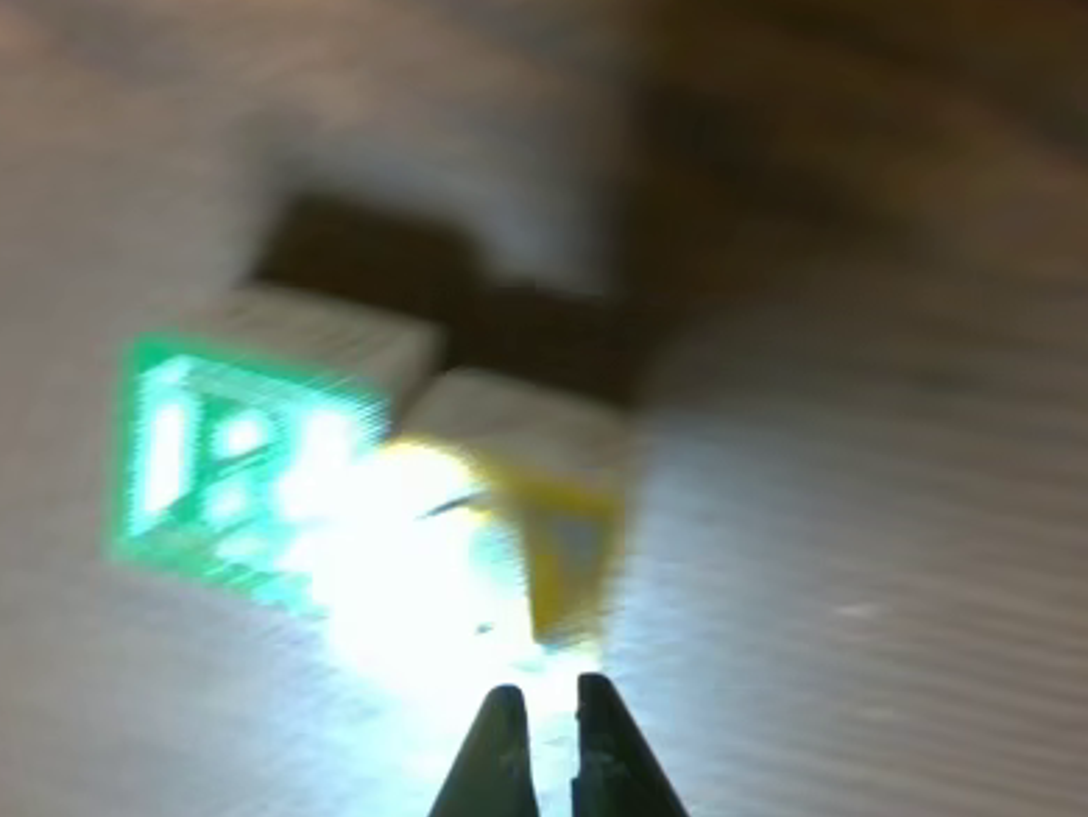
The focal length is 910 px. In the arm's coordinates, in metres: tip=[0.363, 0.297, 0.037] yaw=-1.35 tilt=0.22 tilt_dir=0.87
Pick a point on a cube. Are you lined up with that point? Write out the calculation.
Cube: at (266, 391)
Spot straight below the gripper: (566, 584)
Offset right in the picture ≈ -0.030 m
Offset up in the picture ≈ 0.036 m
Picture right, in the arm's axes = (cos(yaw), sin(yaw)) = (cos(-1.35), sin(-1.35)) = (0.219, -0.976)
Picture up, in the arm's axes = (-sin(yaw), cos(yaw)) = (0.976, 0.219)
Move = offset right × picture right + offset up × picture up = -0.030 × (0.219, -0.976) + 0.036 × (0.976, 0.219) = (0.029, 0.037) m
Goal = tip + move = (0.363, 0.297) + (0.029, 0.037) = (0.392, 0.334) m
Distance to move = √(0.029² + 0.037²) = 0.047 m
Lined up (within 0.02 m)? 0.047 ≥ 0.02, so no
